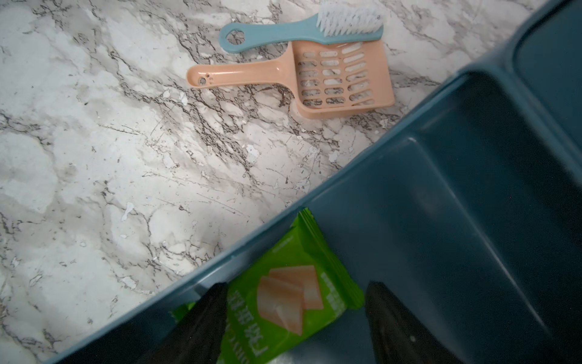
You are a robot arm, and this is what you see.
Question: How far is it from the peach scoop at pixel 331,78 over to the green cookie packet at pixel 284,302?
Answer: Approximately 8.2 inches

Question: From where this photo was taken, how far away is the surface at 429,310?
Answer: Approximately 4.5 inches

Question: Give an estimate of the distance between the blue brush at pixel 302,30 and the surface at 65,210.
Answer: Approximately 10.6 inches

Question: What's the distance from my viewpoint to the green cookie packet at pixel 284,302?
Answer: Approximately 3.8 inches

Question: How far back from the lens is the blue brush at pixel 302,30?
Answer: Approximately 7.9 inches

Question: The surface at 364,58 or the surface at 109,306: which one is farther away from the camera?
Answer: The surface at 364,58

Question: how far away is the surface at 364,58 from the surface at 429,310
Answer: Approximately 8.6 inches

